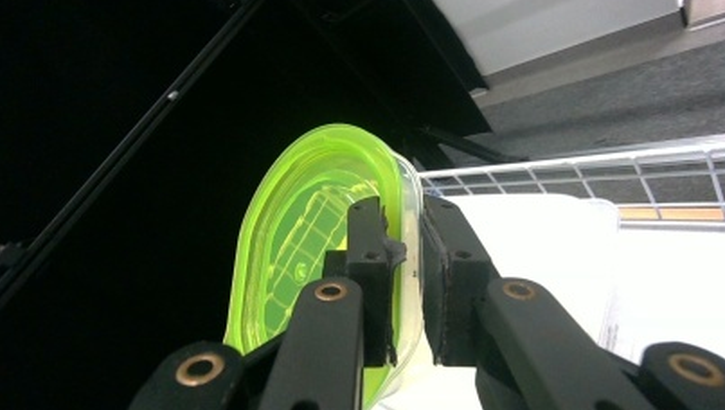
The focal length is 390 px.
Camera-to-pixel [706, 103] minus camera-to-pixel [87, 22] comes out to 209 millimetres.
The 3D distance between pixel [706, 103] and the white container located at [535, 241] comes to 1386 millimetres.
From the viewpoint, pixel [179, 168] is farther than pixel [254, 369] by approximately 983 millimetres.
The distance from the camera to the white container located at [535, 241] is 167 millimetres.
